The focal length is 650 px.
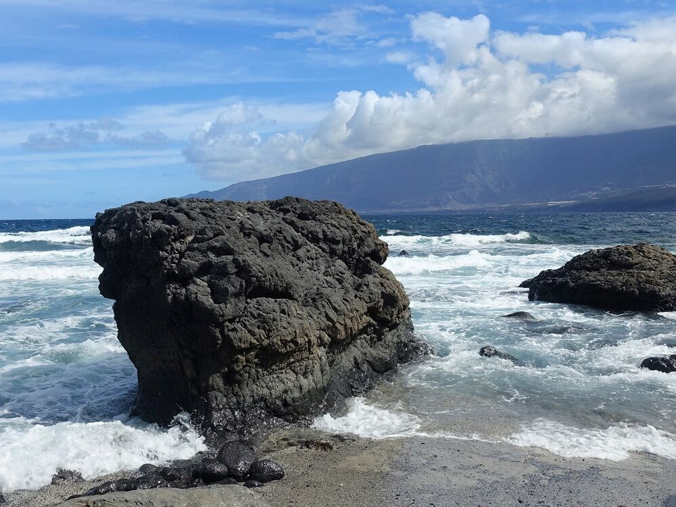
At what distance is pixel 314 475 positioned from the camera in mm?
6785

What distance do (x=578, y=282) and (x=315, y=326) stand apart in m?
10.5

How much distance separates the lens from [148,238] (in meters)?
9.03

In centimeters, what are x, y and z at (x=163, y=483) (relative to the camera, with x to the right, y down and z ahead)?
(-176, 232, 658)

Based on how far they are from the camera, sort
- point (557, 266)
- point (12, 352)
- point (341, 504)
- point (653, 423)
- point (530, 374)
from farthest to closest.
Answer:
point (557, 266) > point (12, 352) > point (530, 374) > point (653, 423) > point (341, 504)

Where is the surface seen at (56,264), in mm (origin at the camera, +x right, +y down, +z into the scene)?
(-13171, 525, 30510)

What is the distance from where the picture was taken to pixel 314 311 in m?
9.26

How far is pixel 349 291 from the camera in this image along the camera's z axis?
404 inches

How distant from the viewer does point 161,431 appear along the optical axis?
8.05 m

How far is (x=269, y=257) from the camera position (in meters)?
9.41

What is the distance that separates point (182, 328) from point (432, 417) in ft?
11.3

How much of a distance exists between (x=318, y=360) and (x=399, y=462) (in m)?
2.42

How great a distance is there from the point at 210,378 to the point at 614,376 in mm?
6269

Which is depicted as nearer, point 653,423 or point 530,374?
point 653,423

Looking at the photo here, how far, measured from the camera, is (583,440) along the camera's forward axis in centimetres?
755

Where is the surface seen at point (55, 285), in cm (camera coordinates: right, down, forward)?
(-1005, 114, 2317)

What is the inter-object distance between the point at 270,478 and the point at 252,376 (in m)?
1.94

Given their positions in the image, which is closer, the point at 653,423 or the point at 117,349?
the point at 653,423

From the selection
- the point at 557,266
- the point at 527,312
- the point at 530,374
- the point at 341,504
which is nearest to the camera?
the point at 341,504

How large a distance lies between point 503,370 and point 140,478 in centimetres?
618

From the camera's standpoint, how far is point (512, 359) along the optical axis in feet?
37.4

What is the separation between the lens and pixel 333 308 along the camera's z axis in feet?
31.5

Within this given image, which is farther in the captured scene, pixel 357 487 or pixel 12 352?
pixel 12 352
